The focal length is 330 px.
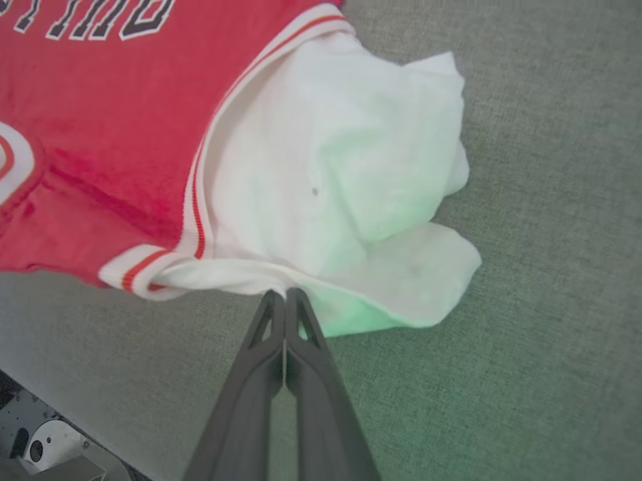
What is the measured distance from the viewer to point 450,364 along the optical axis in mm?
145

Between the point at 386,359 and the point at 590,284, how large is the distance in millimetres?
86

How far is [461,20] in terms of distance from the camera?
0.162m

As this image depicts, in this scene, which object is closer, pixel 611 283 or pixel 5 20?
pixel 611 283

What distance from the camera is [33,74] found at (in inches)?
7.06

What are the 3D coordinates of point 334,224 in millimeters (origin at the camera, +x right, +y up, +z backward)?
(5, 5, -118)

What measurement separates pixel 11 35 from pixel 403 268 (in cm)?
28.6

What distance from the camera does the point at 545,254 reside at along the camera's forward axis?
144 millimetres

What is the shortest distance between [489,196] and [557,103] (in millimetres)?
50

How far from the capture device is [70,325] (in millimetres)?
173

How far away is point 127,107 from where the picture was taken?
168 millimetres

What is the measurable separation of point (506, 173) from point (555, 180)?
0.019 meters

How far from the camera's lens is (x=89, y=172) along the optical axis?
162mm

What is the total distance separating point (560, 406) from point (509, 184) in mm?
91

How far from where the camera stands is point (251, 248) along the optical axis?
0.428 ft

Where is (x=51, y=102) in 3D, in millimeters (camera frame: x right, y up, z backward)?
(-160, 82, -173)

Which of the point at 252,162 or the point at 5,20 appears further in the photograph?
the point at 5,20

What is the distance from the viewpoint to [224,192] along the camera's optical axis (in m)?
0.141

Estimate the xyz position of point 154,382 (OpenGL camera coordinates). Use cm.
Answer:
(-8.7, -7.5, -16.3)
